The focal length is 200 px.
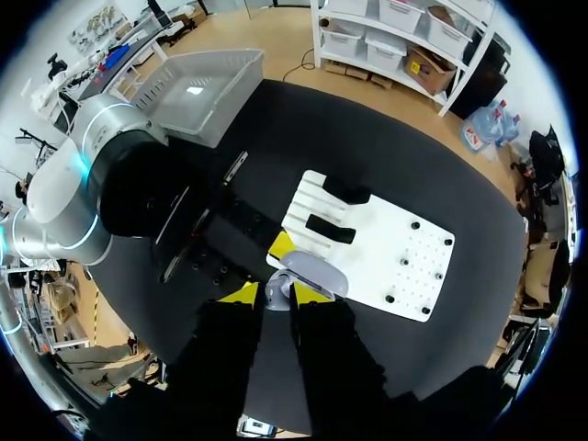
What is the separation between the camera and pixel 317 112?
1.085 feet

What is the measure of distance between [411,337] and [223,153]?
46.9 centimetres

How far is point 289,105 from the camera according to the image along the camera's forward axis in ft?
1.124

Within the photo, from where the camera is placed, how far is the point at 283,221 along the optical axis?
288 mm

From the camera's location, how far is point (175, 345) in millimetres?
271

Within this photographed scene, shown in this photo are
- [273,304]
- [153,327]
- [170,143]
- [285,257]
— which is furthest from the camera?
[170,143]

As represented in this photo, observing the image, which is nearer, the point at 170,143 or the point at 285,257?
the point at 285,257

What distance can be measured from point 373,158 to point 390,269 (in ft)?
0.606

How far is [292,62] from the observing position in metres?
1.342

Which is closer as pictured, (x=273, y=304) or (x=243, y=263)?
(x=273, y=304)

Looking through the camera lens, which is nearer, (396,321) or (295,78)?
(396,321)

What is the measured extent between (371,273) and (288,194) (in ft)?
0.574

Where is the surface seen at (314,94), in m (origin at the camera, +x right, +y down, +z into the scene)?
(0.066, -0.248, 0.343)

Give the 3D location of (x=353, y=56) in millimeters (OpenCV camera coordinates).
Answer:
(546, -1221, 1058)

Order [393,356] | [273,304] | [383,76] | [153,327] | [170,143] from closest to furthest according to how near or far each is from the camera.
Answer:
[273,304] < [393,356] < [153,327] < [170,143] < [383,76]

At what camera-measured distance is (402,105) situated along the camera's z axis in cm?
112.2

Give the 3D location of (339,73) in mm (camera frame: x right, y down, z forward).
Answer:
(464, -1152, 1229)

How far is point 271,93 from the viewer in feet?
1.168

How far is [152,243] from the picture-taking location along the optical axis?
0.317 metres

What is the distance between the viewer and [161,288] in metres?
0.296

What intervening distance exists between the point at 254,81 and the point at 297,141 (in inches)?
7.09

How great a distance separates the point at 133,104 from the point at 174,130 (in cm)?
24.7

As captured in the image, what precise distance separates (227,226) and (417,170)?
34.5cm
